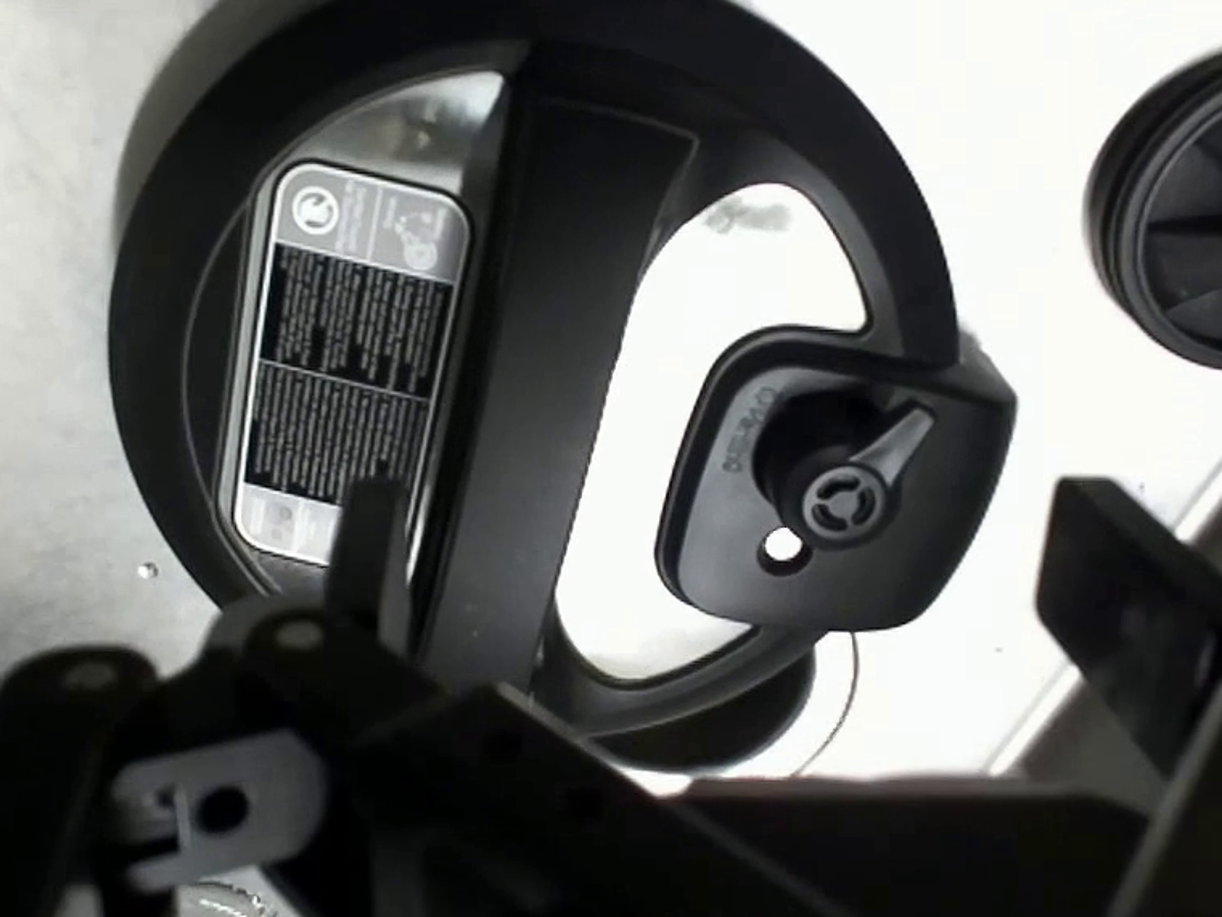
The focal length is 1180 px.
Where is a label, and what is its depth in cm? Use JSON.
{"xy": [370, 234], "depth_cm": 27.9}
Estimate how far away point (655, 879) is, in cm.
7.4
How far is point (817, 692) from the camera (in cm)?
39.3
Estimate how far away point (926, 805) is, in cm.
9.4
